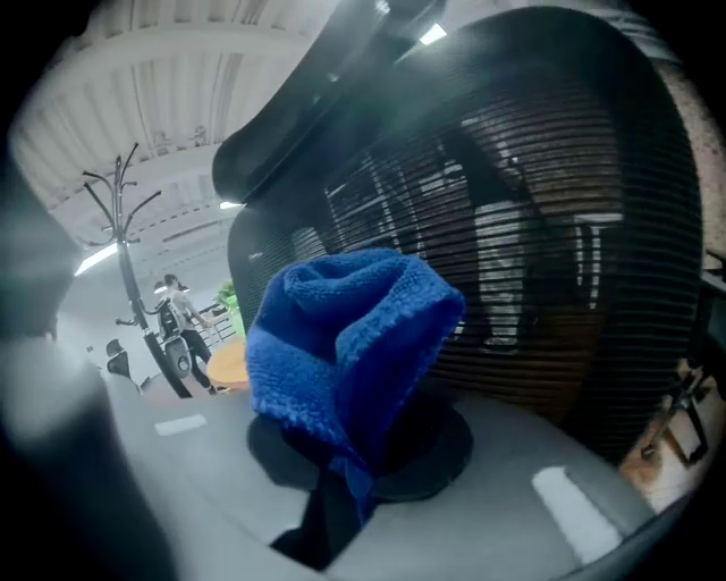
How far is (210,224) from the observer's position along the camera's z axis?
298.4 cm

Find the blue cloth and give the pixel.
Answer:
(346, 340)
